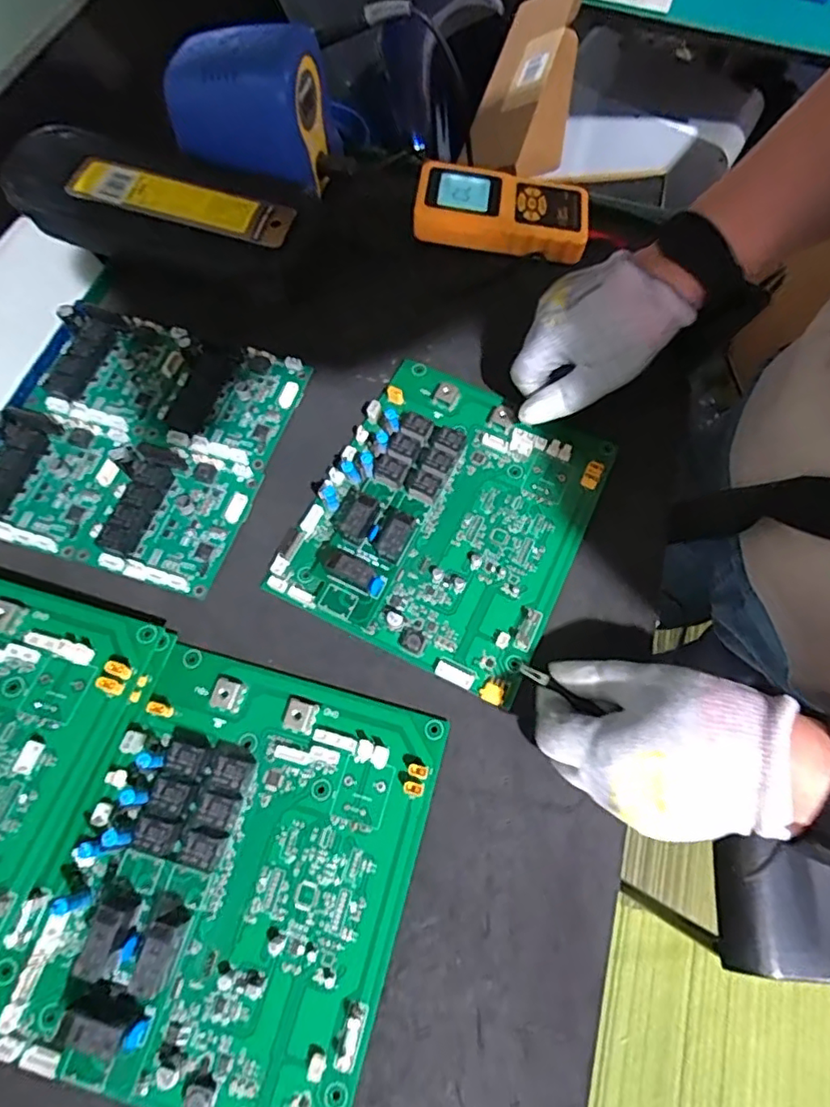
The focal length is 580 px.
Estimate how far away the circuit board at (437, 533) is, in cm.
38.2
